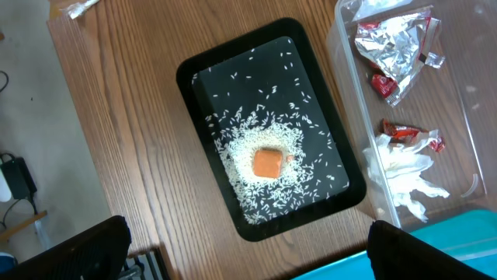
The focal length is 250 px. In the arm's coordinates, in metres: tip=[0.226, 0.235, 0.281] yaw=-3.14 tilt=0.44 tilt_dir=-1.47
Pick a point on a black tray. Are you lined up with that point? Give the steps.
Black tray: pixel (285, 27)
Going straight down, the gripper lands at: (256, 161)
Offset right in the picture ≈ 0.038 m
Offset up in the picture ≈ 0.195 m
Picture right, in the arm's axes = (cos(yaw), sin(yaw)) = (cos(-3.14), sin(-3.14)) = (-1.000, -0.002)
Picture up, in the arm's axes = (-sin(yaw), cos(yaw)) = (0.002, -1.000)
Move = offset right · picture right + offset up · picture up = 0.038 · (-1.000, -0.002) + 0.195 · (0.002, -1.000) = (-0.038, -0.195) m
New position = tip + move = (0.226, 0.235) + (-0.038, -0.195) = (0.188, 0.040) m
Length of the move = √((-0.038)² + (-0.195)²) = 0.199 m
Lined up (within 0.02 m)? 0.199 ≥ 0.02, so no
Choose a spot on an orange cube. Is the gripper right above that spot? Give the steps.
Orange cube: pixel (268, 159)
Going straight down, the gripper lands at: (256, 161)
Offset right in the picture ≈ 0.016 m
Offset up in the picture ≈ 0.004 m
Picture right, in the arm's axes = (cos(yaw), sin(yaw)) = (cos(-3.14), sin(-3.14)) = (-1.000, -0.002)
Picture up, in the arm's axes = (-sin(yaw), cos(yaw)) = (0.002, -1.000)
Move = offset right · picture right + offset up · picture up = 0.016 · (-1.000, -0.002) + 0.004 · (0.002, -1.000) = (-0.016, -0.004) m
New position = tip + move = (0.226, 0.235) + (-0.016, -0.004) = (0.210, 0.231) m
Length of the move = √((-0.016)² + (-0.004)²) = 0.016 m
Lined up (within 0.02 m)? 0.016 < 0.02, so yes
